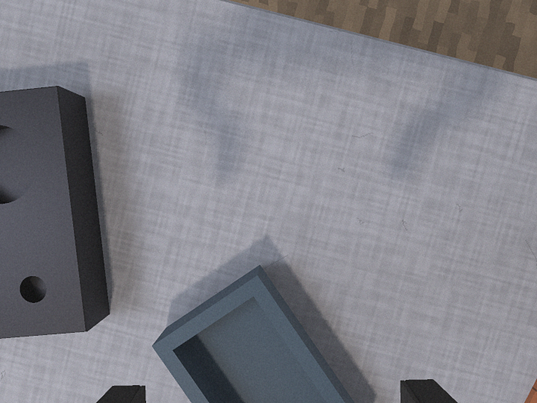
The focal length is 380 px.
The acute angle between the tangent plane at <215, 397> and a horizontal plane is 90°.
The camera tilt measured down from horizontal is 87°.
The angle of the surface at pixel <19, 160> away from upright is 90°.
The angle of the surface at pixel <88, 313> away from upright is 2°.
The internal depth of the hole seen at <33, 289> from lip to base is 0.6 centimeters.
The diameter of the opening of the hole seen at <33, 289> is 1.2 centimeters.
